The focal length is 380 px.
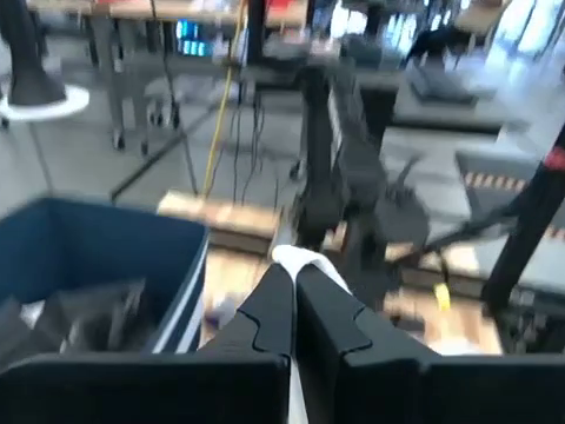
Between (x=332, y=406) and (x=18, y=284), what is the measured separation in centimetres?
57.1

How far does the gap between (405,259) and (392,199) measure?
34.8 centimetres

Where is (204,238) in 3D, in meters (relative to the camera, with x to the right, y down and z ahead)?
(-0.098, 0.033, 0.468)

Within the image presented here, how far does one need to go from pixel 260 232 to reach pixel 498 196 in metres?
2.26

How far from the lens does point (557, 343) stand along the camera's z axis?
74.1 centimetres

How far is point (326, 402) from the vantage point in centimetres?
7.0

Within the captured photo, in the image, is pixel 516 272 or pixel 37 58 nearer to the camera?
pixel 516 272

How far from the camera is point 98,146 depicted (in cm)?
289.0

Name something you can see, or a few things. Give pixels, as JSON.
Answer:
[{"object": "white garment", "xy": [294, 262]}]

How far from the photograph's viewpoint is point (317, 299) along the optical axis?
0.08 m

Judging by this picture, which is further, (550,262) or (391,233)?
(550,262)

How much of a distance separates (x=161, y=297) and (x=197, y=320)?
0.07 m

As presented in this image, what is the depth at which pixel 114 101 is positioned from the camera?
2.77 meters

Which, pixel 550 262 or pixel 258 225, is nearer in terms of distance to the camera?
pixel 258 225

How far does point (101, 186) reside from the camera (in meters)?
2.42

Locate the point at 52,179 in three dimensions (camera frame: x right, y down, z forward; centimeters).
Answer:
(-154.8, -21.9, 245.0)

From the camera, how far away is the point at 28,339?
16.45 inches

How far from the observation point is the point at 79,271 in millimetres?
573
